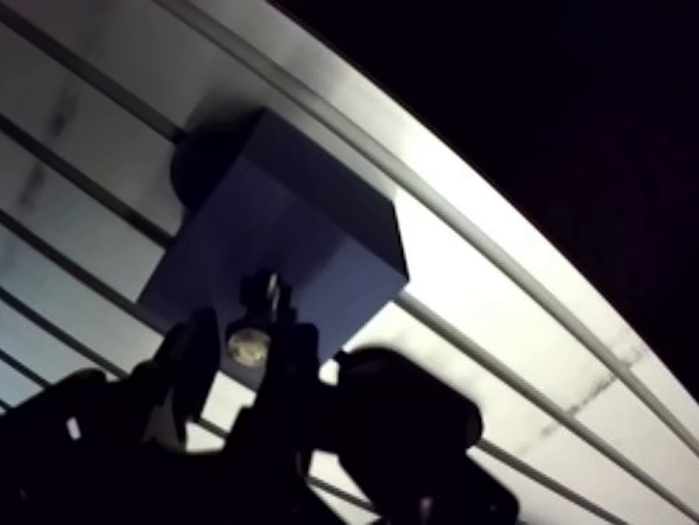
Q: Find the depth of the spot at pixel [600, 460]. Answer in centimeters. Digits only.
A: 35.0
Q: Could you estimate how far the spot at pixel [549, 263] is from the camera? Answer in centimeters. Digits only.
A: 26.9
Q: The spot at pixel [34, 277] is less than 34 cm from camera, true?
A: Yes
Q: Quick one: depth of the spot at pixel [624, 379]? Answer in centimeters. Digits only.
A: 32.2
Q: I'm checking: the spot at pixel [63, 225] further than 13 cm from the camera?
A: Yes
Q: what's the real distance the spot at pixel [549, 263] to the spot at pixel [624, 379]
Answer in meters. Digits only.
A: 0.124
